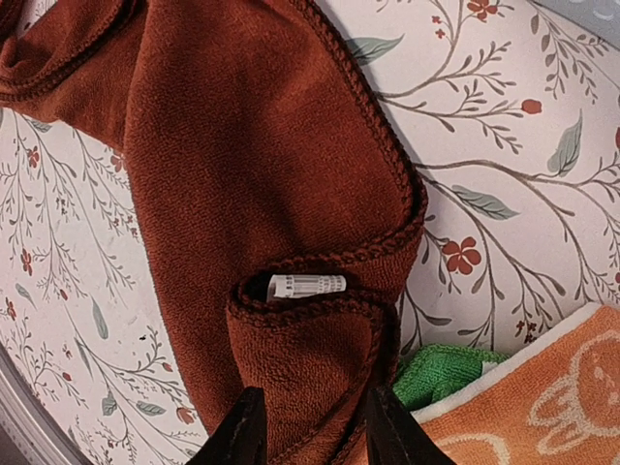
Prompt: Would a person facing the camera need to reach to their left to get the floral table cover near (498,92)?
Response: yes

Prompt: Would the left arm have the shorter reach to the green towel near (440,370), if arms stood at the photo's left and right edges?
Response: no

